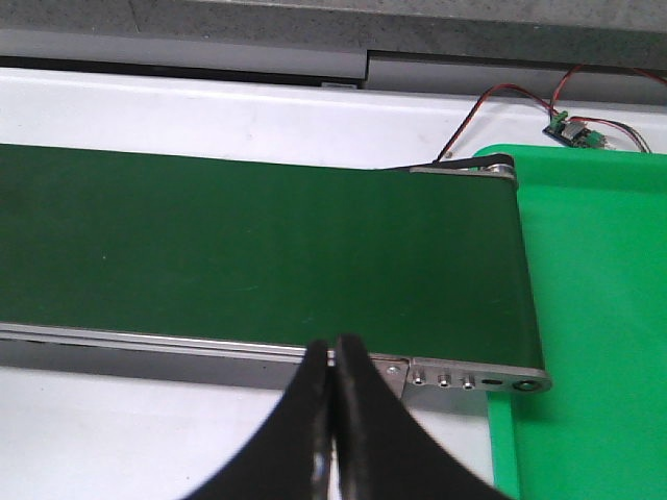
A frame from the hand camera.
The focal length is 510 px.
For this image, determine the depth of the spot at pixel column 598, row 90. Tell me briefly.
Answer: 533 millimetres.
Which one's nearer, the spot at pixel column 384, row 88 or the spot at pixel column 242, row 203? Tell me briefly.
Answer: The spot at pixel column 242, row 203 is the nearer one.
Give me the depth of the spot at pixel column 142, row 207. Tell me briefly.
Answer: Depth: 363 millimetres.
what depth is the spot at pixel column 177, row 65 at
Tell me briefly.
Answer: 562 millimetres.
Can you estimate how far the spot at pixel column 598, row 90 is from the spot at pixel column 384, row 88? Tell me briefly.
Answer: Just about 220 millimetres.
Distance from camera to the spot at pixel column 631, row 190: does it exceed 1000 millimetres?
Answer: no
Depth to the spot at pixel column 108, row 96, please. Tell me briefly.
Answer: Around 540 millimetres.
